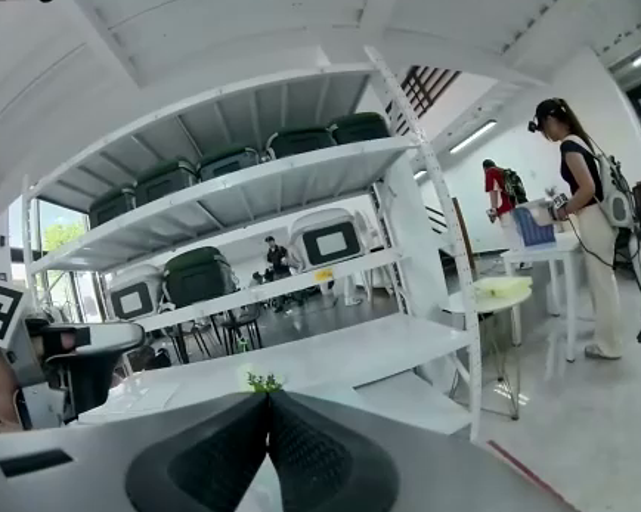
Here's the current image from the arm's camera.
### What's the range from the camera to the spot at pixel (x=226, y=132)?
108.8 centimetres.

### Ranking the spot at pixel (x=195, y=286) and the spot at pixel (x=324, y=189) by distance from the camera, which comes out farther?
The spot at pixel (x=324, y=189).

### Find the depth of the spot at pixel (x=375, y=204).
150.4 centimetres.

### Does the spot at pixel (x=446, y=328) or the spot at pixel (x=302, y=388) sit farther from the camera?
The spot at pixel (x=446, y=328).

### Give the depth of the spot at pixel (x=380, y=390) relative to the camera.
128.6 centimetres.

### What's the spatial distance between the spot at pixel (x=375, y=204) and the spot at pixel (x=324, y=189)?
41.8 centimetres.

